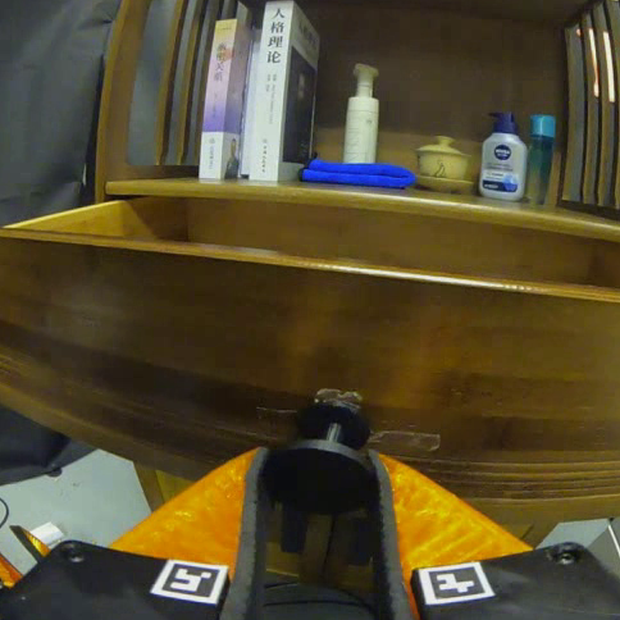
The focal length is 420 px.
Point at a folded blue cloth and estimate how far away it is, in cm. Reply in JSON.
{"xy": [358, 174], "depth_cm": 48.2}
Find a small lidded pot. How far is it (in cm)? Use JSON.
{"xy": [442, 160], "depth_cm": 50.1}
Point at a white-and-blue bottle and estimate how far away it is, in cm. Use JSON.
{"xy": [504, 158], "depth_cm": 50.1}
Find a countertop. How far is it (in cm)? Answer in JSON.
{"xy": [600, 222], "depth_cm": 29.4}
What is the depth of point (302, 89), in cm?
49.7
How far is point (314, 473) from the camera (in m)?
0.126
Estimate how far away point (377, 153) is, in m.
0.626
